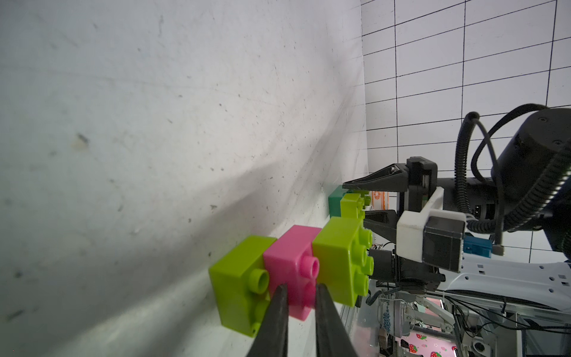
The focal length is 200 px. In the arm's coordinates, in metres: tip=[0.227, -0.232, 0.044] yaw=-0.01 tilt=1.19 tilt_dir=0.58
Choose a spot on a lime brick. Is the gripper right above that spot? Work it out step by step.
Lime brick: at (240, 278)
Going straight down, the gripper lands at: (291, 292)
Gap right in the image ~ -0.020 m
Gap up in the image ~ 0.010 m
Image right, in the arm's axes = (cos(yaw), sin(yaw)) = (cos(-0.01), sin(-0.01)) = (1.000, -0.010)
Image up, in the arm's axes = (-sin(yaw), cos(yaw)) = (0.010, 1.000)
Move = gap right * image right + gap up * image up = -0.020 * (1.000, -0.010) + 0.010 * (0.010, 1.000) = (-0.020, 0.010) m
Goal = tip + move = (0.227, -0.232) + (-0.020, 0.010) = (0.207, -0.222) m
Distance to move = sqrt((-0.020)**2 + 0.010**2) = 0.022 m
Lined up (within 0.02 m)? 0.022 >= 0.02, so no
